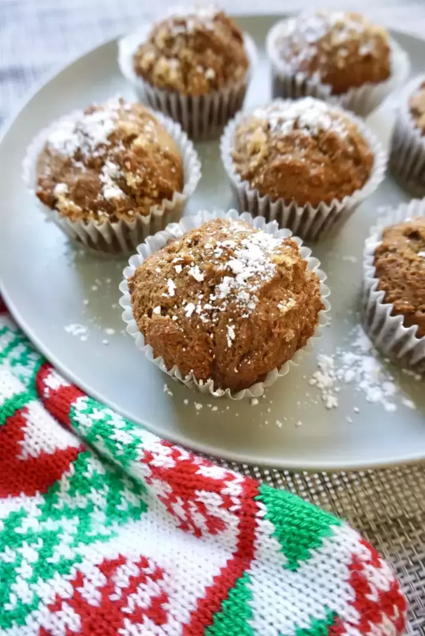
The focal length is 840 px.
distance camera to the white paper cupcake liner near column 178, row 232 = 300 mm
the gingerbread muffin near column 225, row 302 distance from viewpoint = 266 mm
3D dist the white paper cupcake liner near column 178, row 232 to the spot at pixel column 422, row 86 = 135 mm
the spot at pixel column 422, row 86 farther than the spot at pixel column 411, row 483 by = 69 mm
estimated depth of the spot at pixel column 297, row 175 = 312 mm
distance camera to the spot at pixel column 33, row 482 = 275 mm
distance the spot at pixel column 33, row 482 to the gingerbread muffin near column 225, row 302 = 86 mm
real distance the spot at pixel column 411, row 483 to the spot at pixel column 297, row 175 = 118 mm
